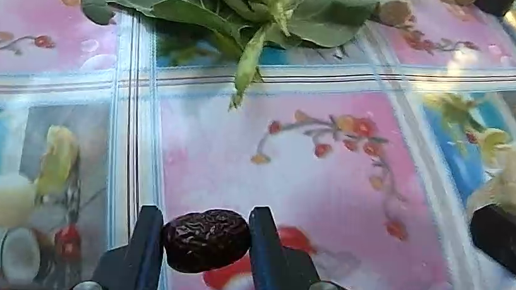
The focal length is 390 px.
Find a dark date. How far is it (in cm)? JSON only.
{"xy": [201, 241], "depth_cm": 10.6}
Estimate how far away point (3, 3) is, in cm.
20.3
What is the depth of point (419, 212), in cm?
15.7
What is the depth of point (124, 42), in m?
0.207
